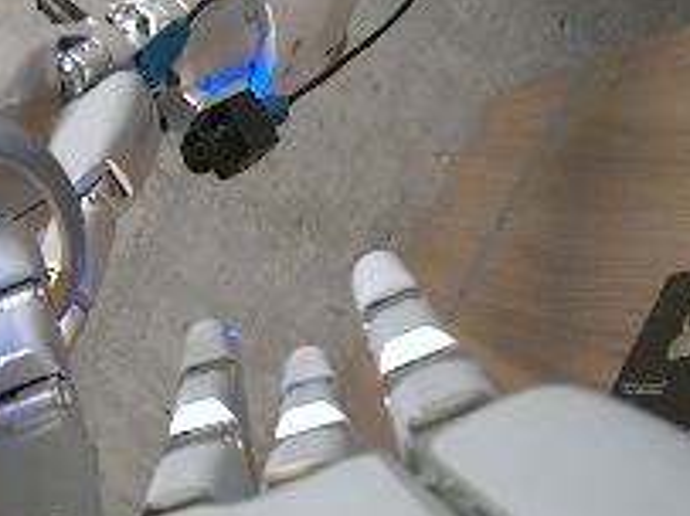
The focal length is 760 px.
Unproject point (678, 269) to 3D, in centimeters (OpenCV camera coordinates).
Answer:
(14.2, 0.8, 43.6)

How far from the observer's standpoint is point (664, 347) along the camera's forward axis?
1.348ft

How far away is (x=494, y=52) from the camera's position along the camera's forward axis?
35.60 inches

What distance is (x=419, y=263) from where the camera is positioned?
827 millimetres

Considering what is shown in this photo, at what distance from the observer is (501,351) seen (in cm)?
55.9

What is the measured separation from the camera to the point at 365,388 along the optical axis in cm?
78.8

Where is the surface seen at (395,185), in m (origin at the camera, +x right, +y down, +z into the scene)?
(0.043, -0.071, 0.902)

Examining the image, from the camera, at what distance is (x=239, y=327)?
0.889 meters

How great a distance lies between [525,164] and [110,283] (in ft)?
1.427

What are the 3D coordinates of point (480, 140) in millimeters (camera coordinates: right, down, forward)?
(116, -103, 853)

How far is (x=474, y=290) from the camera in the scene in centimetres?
66.3

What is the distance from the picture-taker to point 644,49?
608 mm

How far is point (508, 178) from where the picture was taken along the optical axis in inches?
28.31
